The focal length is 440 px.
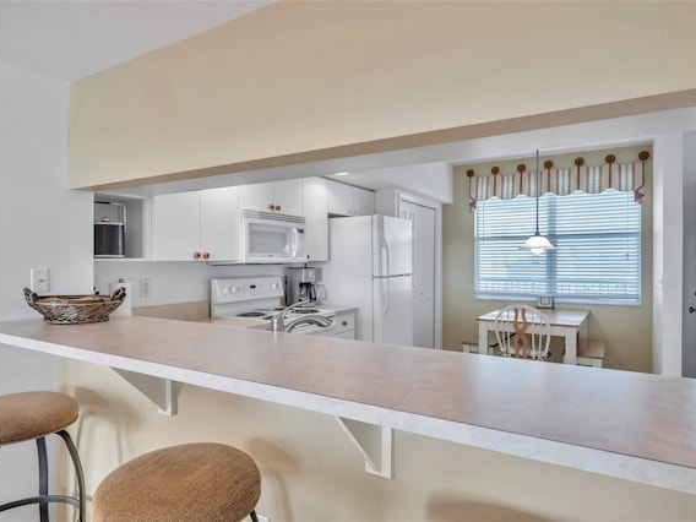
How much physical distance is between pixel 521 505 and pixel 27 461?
1.97 metres

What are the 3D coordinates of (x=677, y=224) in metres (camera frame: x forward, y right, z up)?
(3.30, 2.45, 0.27)

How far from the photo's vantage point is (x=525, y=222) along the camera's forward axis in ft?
16.9

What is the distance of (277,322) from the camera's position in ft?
5.54

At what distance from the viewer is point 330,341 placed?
4.67 feet

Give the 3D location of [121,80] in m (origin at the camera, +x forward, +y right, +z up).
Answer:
(1.77, -0.91, 0.73)

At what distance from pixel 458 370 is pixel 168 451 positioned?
0.82m

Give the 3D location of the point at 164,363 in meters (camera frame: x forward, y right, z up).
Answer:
(1.09, -0.46, -0.25)

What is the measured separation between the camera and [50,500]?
1.63m

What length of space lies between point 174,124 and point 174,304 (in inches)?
64.6

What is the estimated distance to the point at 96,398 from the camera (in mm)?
1953

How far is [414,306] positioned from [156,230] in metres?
3.18

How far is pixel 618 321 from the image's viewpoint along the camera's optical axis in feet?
15.4

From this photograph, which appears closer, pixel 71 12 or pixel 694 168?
pixel 71 12

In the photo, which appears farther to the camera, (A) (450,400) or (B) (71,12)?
(B) (71,12)

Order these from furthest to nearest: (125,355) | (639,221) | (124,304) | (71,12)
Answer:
(639,221) > (124,304) > (71,12) > (125,355)

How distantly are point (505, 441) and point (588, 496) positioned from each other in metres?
0.51

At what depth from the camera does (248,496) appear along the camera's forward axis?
1049 millimetres

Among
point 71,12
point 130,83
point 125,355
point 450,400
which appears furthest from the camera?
point 130,83

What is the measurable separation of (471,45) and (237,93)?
76 cm

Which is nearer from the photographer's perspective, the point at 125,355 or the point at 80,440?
the point at 125,355

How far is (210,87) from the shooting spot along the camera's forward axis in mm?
1487

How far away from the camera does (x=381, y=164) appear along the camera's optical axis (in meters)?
1.49
